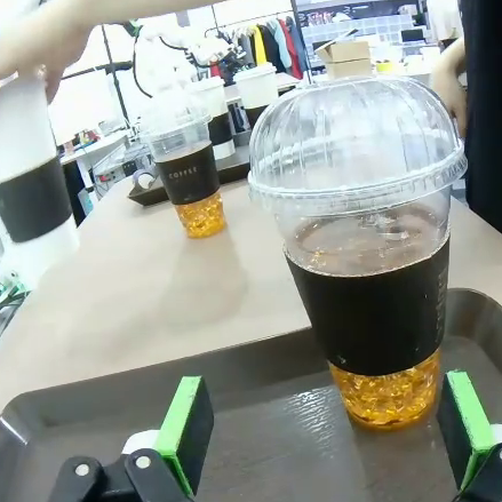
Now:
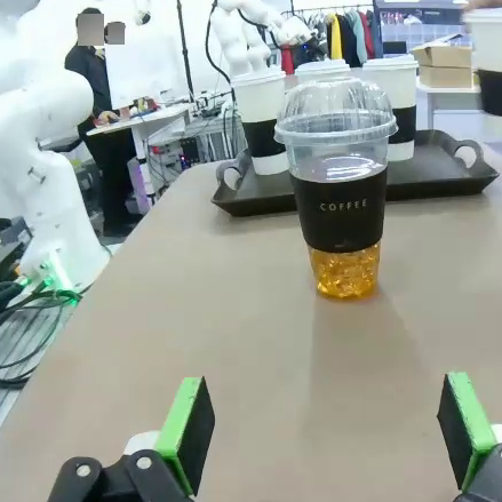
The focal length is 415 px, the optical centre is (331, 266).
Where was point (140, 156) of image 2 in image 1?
[87, 185]
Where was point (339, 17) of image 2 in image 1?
[260, 27]
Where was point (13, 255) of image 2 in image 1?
out of view
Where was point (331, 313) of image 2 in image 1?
[191, 245]
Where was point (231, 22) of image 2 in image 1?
[154, 49]
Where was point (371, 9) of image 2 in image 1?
[290, 15]
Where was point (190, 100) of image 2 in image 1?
[126, 126]
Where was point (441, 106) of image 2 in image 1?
hidden
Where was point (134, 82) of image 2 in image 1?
[73, 118]
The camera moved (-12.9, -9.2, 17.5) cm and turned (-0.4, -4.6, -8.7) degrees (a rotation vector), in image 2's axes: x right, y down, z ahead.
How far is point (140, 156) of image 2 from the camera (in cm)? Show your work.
In image 1: (87, 185)
Lens distortion: too large to triangulate
Estimated depth: about 228.0 cm
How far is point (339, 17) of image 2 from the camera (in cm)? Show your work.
In image 1: (260, 27)
Lens distortion: too large to triangulate
Estimated depth: about 354.8 cm
